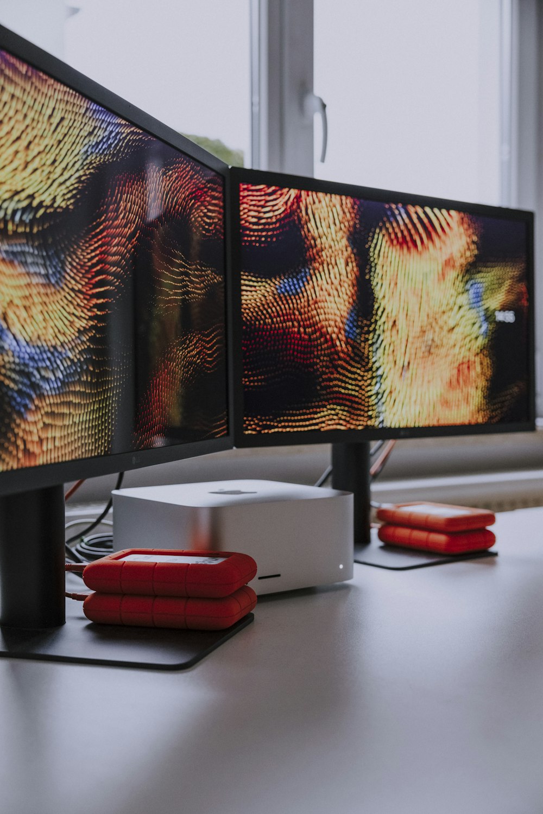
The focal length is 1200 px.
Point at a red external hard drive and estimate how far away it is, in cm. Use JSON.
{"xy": [169, 573], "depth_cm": 95.0}
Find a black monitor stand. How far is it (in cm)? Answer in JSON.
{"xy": [363, 532], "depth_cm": 129.4}
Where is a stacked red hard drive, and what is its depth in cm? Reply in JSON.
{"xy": [169, 587], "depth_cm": 95.2}
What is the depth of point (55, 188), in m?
0.879
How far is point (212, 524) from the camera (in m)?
1.029
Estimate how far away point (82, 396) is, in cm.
90.8
